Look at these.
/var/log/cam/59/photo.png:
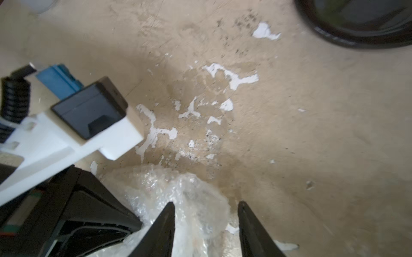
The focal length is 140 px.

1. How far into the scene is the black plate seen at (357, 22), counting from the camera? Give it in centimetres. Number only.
15.0
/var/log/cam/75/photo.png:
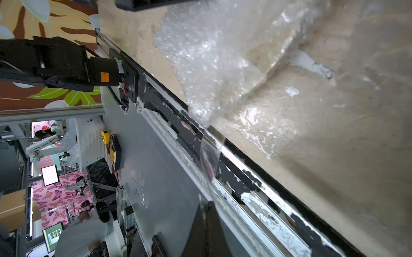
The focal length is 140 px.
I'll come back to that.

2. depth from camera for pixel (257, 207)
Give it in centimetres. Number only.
15.4
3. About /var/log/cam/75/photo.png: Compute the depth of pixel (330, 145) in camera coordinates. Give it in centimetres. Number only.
10.1
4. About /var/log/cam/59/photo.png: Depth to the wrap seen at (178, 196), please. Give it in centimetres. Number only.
14.0
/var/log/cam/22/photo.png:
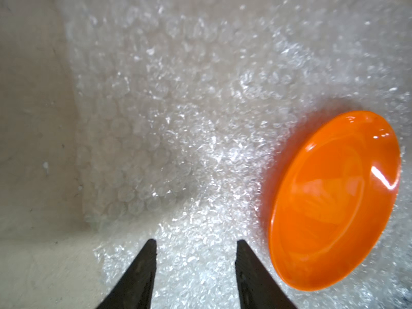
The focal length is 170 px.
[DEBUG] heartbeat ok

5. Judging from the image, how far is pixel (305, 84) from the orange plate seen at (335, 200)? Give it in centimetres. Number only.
10.6
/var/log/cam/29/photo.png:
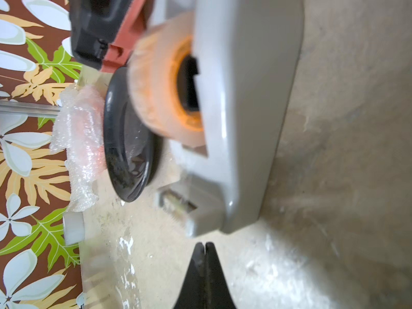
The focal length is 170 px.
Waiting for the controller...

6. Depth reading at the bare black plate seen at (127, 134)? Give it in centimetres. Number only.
22.9
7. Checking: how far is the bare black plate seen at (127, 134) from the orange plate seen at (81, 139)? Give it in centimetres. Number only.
7.1
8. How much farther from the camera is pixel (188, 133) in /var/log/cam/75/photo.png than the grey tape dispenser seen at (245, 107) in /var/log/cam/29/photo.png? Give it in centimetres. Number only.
15.1
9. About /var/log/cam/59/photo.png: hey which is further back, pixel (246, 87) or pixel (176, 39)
pixel (176, 39)
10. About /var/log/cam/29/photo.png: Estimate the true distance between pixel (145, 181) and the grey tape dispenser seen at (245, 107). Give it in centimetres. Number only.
13.8
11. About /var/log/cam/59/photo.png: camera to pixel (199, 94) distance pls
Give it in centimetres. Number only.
18.1
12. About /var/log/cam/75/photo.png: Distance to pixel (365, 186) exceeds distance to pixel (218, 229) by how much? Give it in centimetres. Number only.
2.3
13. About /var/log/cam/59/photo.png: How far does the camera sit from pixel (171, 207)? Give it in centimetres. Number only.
8.8
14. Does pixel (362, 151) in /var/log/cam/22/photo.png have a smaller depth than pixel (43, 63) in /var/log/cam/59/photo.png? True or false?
True
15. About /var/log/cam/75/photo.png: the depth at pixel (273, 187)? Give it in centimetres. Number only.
13.9
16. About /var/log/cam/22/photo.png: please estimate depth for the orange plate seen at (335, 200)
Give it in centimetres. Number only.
17.0
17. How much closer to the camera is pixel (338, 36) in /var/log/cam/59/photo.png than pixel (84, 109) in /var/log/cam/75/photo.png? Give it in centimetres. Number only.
47.3
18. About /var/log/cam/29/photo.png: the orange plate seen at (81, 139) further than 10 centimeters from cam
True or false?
True
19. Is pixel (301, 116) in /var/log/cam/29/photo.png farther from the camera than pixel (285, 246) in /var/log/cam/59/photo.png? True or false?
False
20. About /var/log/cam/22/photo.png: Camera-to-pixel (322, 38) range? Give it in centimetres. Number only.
13.3
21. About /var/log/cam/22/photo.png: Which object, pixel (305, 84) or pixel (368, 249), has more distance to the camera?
pixel (368, 249)
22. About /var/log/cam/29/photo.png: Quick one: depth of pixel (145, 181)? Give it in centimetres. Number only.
17.5
